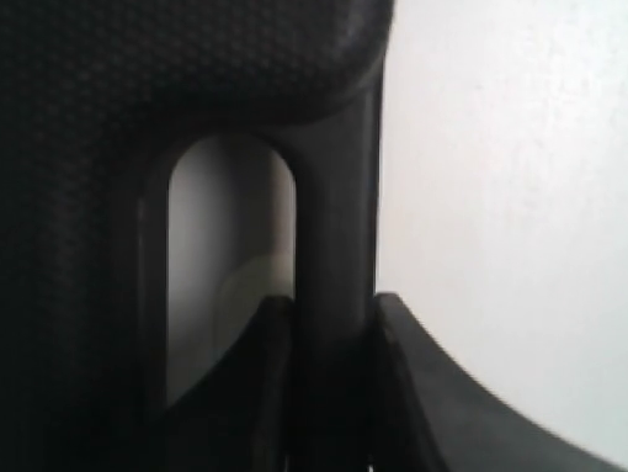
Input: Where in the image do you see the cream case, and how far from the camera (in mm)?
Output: Not in view.
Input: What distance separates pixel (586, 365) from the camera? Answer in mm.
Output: 145
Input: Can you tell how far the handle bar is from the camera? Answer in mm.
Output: 96
